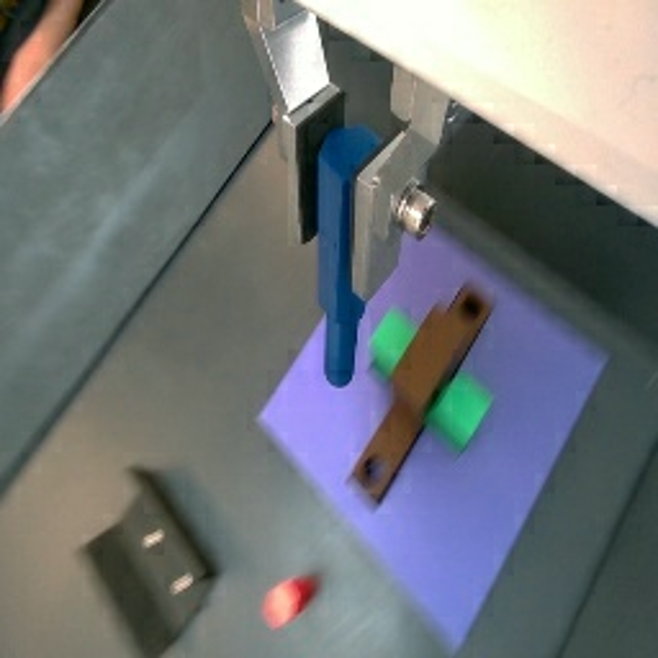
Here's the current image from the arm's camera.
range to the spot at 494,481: 34.6 centimetres.
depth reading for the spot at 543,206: 40.7 centimetres.
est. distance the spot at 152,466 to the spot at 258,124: 36.7 centimetres.
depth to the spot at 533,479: 34.0 centimetres.
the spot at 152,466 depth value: 46.6 centimetres.
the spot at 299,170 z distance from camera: 13.5 centimetres.
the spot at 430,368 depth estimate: 30.4 centimetres.
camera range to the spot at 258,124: 56.4 centimetres.
